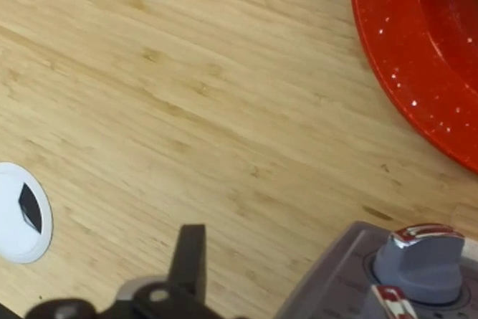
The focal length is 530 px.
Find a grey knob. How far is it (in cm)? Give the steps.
Position in the image: (418, 257)
Opposite edges: (374, 261), (459, 265)
Apparent size = sqrt((459 - 374)^2 + (265 - 261)^2) = 85 px
Actual size ≈ 3.4 cm
Depth = focal length * actual size / apparent size = 530 * 3.4 / 85 = 21.2 cm
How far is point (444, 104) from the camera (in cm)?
28.5
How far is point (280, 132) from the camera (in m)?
0.348
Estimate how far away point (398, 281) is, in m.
0.202
